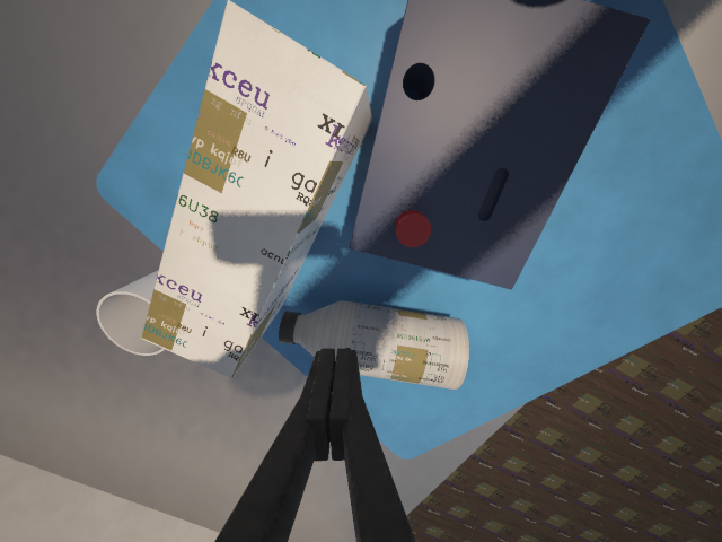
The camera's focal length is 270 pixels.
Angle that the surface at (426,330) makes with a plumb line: 26 degrees
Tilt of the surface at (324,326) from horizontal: 54 degrees
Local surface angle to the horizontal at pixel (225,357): 0 degrees
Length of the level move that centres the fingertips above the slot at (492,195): 0.113 metres
